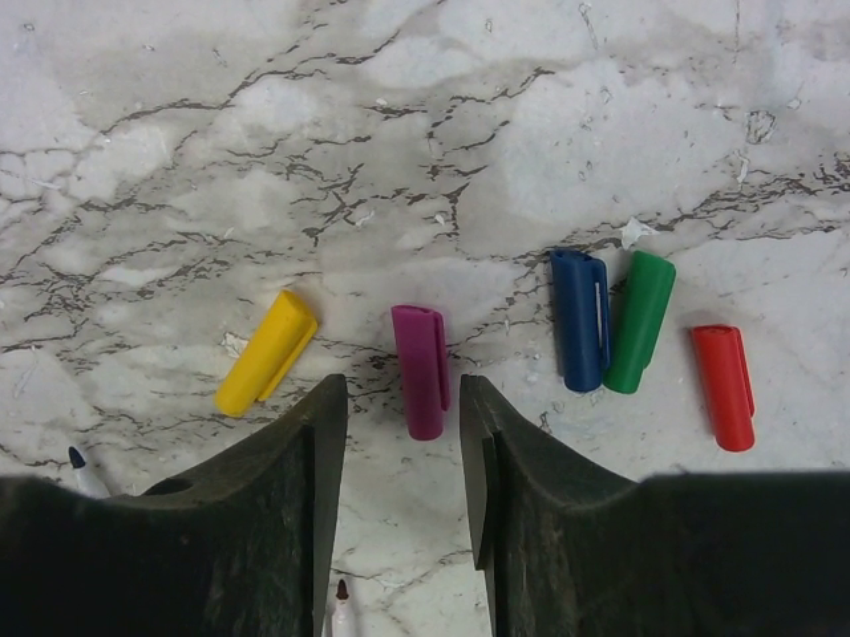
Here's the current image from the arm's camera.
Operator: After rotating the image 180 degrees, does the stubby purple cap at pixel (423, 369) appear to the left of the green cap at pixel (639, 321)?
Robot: No
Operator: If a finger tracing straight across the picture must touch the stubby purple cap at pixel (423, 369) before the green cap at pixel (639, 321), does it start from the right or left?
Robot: Left
